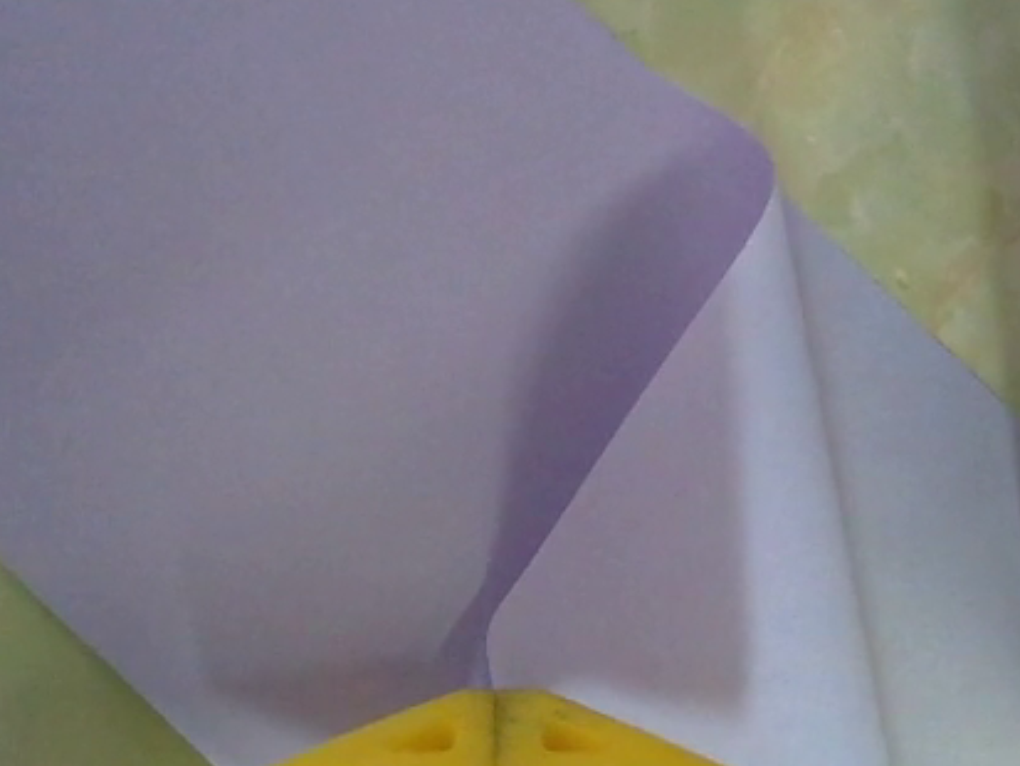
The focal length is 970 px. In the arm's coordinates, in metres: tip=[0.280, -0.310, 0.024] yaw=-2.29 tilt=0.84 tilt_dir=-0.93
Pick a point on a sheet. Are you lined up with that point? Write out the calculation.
Sheet: at (191, 255)
Going straight down, the gripper lands at: (474, 680)
Error right in the image ≈ -0.035 m
Error up in the image ≈ 0.046 m
Image right, in the arm's axes = (cos(yaw), sin(yaw)) = (cos(-2.29), sin(-2.29)) = (-0.659, -0.752)
Image up, in the arm's axes = (-sin(yaw), cos(yaw)) = (0.752, -0.659)
Move = error right * image right + error up * image up = -0.035 * (-0.659, -0.752) + 0.046 * (0.752, -0.659) = (0.058, -0.004) m
New position = tip + move = (0.280, -0.310) + (0.058, -0.004) = (0.338, -0.314) m
Length of the move = sqrt(0.058^2 + (-0.004)^2) = 0.058 m
Lined up (within 0.02 m)? 0.058 >= 0.02, so no
